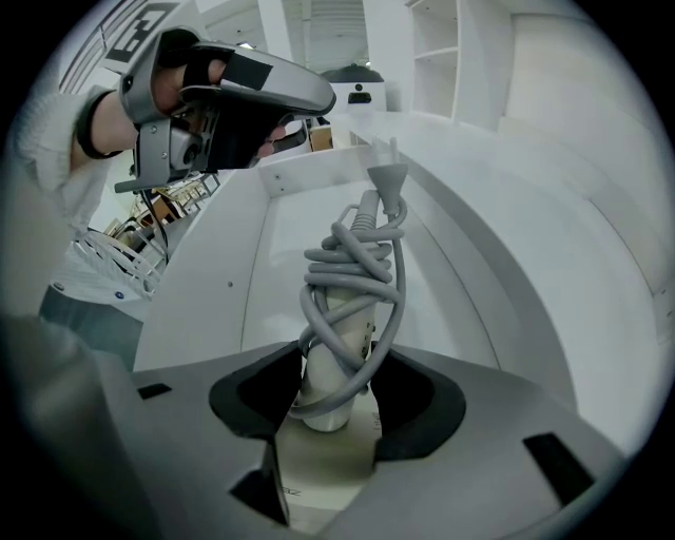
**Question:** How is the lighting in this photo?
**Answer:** Bright and fairly even

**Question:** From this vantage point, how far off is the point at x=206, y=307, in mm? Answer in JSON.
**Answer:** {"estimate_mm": 124}

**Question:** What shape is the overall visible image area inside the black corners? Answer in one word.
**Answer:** Round

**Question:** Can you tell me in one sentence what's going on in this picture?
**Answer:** A gripper holds a pale handheld appliance wrapped in its grey cord over a white surface, while a person's hand holds another grey gripper device at the upper left.

